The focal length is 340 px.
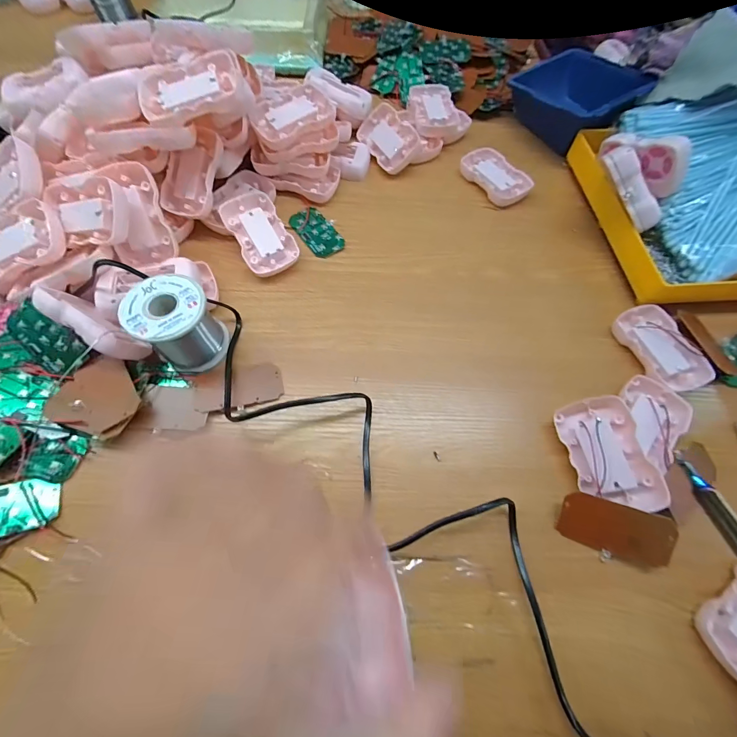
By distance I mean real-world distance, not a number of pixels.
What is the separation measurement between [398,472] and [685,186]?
1.369 feet

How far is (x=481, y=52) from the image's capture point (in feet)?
1.655

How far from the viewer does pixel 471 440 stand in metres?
0.295

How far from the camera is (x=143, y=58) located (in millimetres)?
378

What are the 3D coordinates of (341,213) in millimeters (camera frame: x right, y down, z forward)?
(-32, -182, 400)

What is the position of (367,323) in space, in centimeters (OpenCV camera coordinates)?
(-0.1, -4.6, 34.9)

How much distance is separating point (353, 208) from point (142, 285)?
0.244 meters

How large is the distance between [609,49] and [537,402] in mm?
596

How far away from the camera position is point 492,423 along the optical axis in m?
0.300

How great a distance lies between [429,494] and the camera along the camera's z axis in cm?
27.4

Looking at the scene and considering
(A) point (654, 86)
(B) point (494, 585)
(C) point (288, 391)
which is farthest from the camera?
(A) point (654, 86)

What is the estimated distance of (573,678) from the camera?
0.234 m

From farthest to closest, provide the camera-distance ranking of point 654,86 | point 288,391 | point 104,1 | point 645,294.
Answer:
point 104,1 → point 654,86 → point 645,294 → point 288,391

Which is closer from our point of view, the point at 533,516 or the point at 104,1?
the point at 533,516

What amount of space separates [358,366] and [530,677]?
0.853 feet

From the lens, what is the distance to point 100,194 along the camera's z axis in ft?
0.977

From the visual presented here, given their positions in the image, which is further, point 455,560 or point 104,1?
point 104,1

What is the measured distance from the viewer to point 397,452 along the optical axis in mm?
289

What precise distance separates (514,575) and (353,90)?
0.556 metres

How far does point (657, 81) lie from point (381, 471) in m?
0.557

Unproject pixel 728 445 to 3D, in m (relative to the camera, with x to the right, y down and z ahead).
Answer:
(0.325, 0.069, 0.308)

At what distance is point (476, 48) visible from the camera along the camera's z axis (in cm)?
50.1
